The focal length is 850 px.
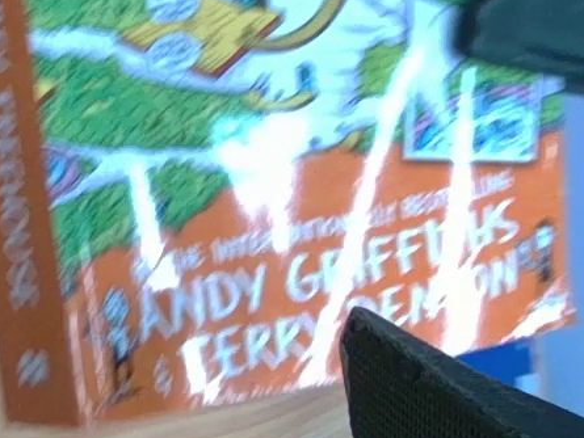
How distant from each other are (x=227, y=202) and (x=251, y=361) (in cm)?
3.4

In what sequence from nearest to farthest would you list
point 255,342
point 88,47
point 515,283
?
point 88,47
point 255,342
point 515,283

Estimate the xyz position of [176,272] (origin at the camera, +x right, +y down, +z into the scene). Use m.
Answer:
(-0.023, 0.011, 0.170)

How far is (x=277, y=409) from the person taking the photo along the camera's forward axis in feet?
1.37

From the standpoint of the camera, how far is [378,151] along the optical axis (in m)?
0.19

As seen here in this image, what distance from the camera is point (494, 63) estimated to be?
206mm

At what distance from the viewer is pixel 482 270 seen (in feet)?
0.69

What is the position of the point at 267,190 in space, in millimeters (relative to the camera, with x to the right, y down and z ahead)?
(-6, -6, 180)

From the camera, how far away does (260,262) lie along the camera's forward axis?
0.591 ft

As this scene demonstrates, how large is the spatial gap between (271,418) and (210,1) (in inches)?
10.88

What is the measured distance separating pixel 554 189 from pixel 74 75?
121 mm

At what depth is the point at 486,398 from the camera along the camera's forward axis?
11.3cm

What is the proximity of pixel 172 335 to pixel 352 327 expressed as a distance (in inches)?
1.44

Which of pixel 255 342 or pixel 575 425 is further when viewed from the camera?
pixel 255 342

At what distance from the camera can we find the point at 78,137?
0.527ft

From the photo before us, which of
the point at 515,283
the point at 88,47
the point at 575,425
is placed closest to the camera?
the point at 575,425

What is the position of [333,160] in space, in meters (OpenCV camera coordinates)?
(0.008, -0.012, 0.188)

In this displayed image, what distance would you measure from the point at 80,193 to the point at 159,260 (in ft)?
0.07

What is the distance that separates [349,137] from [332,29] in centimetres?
2.3

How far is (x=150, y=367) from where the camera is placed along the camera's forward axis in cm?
16.9

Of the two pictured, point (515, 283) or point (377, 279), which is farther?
point (515, 283)

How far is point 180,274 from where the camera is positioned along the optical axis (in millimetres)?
171

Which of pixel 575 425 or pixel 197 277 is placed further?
pixel 197 277
